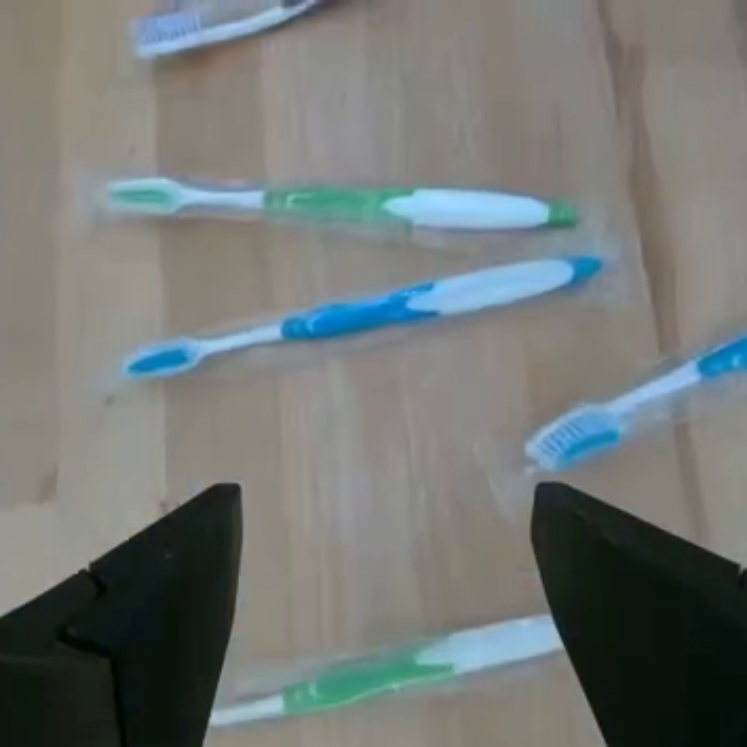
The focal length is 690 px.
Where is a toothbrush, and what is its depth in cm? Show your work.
Position in the image: (490, 288)
Opposite edges: (126, 364), (601, 265)
Size in the image = sqrt((601 - 126)^2 + (364 - 265)^2) = 485 px
True size: about 17.9 cm
Depth = focal length * true size / size in the image = 690 * 17.9 / 485 = 25.5 cm
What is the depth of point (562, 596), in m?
0.095
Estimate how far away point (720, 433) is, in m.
0.231
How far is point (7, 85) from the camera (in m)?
0.312
